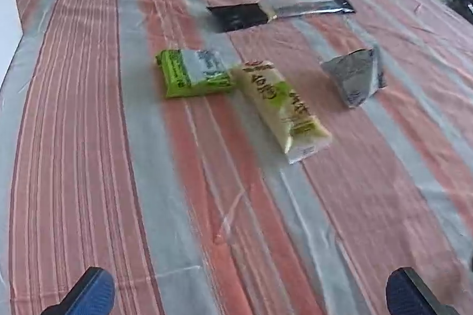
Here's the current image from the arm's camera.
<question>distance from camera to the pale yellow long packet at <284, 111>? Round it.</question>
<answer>23 centimetres</answer>
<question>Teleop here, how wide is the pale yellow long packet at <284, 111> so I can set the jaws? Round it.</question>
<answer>3 centimetres</answer>
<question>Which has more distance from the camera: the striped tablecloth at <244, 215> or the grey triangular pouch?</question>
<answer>the grey triangular pouch</answer>
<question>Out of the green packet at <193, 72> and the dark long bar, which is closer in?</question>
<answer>the green packet</answer>
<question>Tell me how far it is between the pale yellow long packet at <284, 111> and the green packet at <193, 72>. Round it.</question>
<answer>8 centimetres</answer>
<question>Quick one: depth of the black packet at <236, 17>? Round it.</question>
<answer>32 centimetres</answer>
